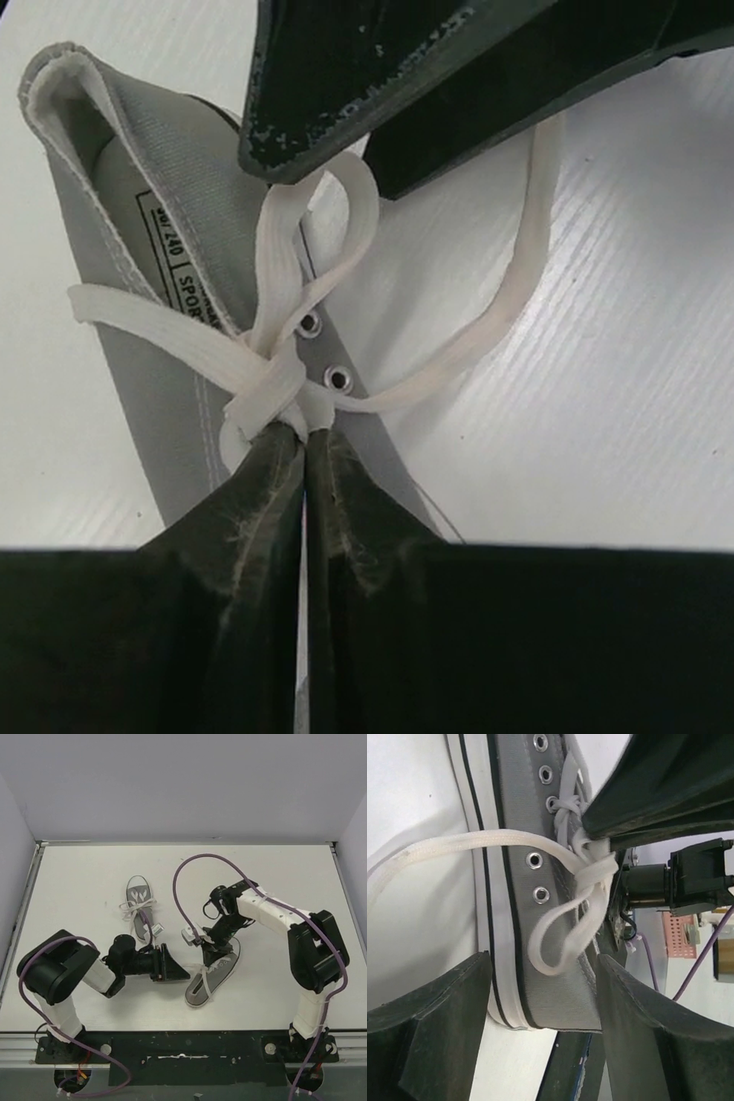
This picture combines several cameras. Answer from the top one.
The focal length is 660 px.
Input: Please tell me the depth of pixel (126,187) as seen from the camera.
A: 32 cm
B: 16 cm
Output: B
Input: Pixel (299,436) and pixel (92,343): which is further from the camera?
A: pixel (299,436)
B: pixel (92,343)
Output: B
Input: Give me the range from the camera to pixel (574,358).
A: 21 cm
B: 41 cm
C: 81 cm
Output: A
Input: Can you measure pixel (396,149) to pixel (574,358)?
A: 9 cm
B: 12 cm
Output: A
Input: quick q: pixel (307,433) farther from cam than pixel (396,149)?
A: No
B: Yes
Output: A
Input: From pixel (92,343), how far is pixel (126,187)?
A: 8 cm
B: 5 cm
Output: A
